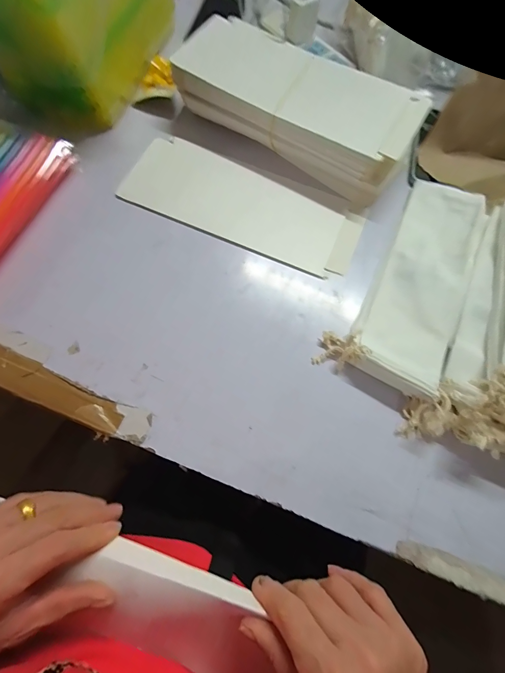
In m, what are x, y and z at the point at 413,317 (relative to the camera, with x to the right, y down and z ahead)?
(0.192, -0.023, 0.392)

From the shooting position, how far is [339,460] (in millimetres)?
357

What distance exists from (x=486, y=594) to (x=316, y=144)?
1.781 feet

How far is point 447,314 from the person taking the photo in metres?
0.385

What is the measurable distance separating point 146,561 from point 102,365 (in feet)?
0.705

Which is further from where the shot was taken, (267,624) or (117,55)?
(117,55)

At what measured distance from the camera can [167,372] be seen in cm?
38.3

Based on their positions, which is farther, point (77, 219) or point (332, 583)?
point (77, 219)

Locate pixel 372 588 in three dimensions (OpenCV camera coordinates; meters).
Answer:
(0.082, 0.174, 0.225)

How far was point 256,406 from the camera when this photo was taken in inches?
14.82

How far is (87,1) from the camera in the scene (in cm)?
38.9

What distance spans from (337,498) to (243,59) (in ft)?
1.897

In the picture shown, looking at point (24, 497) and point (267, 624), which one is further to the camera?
point (24, 497)

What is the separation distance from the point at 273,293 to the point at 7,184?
14.33 inches

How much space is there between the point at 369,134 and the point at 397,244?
0.480 ft

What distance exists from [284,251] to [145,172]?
232 millimetres

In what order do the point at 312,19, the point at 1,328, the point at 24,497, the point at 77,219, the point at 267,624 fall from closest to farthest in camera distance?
the point at 267,624, the point at 24,497, the point at 1,328, the point at 77,219, the point at 312,19

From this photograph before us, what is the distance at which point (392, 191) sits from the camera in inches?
18.82

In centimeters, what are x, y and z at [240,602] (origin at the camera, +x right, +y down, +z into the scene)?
(-0.8, 17.6, 21.7)

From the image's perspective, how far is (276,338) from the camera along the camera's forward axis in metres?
0.405

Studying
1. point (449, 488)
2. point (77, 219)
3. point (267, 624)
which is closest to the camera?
point (267, 624)

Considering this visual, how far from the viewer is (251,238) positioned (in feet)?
1.681

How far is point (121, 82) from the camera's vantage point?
1.603ft
